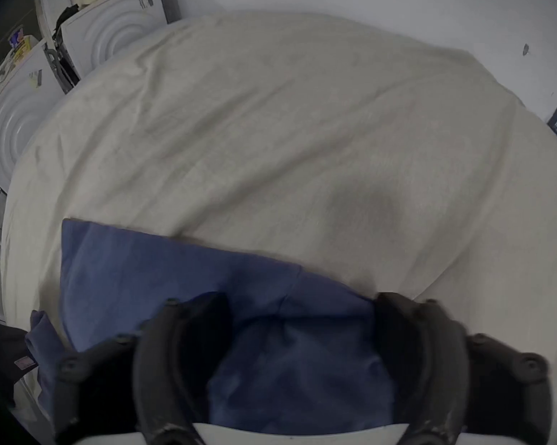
which farther point column 371, row 200 or point column 154, row 129: Point column 154, row 129.
nearer item, point column 418, row 50 vs point column 322, row 299: Point column 322, row 299.
point column 429, row 115 distance from lens: 146 mm.
Distance (point column 272, row 341, point column 429, row 115): 233 mm.
point column 381, row 262 / point column 322, row 299 distance: 38 mm.
